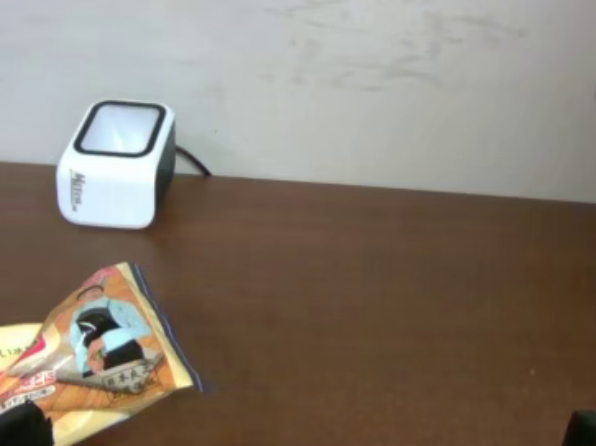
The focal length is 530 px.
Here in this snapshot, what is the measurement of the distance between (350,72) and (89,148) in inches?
11.05

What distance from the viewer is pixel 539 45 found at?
568 millimetres

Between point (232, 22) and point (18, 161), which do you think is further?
point (18, 161)

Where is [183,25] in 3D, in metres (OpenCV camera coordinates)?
(-0.119, -0.206, 0.562)

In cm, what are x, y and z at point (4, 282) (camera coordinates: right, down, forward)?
(-23.0, 4.7, 41.7)

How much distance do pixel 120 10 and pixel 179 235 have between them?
0.811ft

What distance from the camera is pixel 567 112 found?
60.0 cm

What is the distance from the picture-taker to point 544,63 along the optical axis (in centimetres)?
57.6

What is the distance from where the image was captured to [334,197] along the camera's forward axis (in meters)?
0.601

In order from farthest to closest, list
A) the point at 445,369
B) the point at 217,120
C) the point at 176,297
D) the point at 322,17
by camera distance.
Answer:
the point at 217,120
the point at 322,17
the point at 176,297
the point at 445,369

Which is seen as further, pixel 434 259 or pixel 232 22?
pixel 232 22

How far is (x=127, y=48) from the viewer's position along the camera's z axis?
0.572 m

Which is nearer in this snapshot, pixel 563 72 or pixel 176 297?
pixel 176 297

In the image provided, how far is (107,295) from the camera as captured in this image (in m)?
0.317

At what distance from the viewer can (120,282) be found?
13.44 inches

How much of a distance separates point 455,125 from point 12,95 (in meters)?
0.498

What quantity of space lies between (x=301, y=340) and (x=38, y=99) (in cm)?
42.5

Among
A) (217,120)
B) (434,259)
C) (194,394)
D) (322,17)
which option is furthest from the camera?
(217,120)

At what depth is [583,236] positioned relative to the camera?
1.845 ft

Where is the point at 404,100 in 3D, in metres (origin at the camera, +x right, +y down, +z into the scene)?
(0.119, -0.136, 0.596)

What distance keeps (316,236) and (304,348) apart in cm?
16.7

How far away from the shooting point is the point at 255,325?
15.31 inches

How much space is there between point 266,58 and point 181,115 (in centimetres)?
11.6
